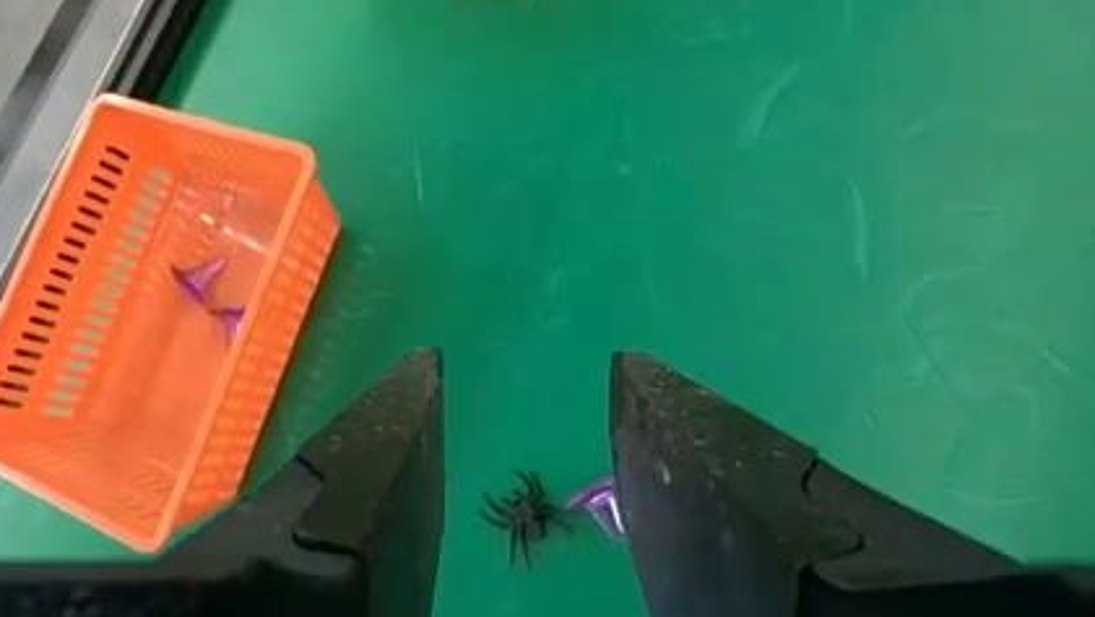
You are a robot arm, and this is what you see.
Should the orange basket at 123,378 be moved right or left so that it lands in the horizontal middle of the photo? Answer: right
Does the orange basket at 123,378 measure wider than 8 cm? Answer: yes
